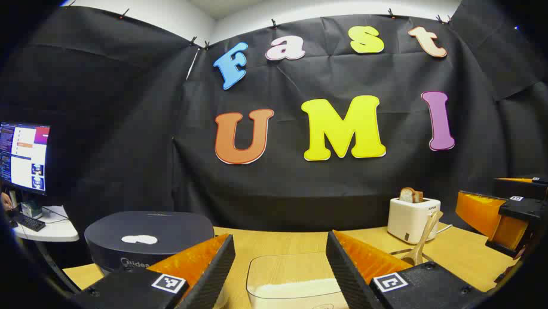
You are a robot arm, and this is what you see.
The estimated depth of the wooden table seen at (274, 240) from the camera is 628 millimetres.
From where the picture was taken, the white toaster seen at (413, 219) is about 420 millimetres away.
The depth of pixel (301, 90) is 766 millimetres.
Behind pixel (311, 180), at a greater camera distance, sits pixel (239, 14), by 570 millimetres.
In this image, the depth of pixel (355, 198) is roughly 652 millimetres.
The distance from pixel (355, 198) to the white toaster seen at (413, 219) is 254 millimetres.
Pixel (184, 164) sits 901 millimetres from the camera.
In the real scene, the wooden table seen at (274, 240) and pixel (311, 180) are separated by 291 millimetres, point to point.
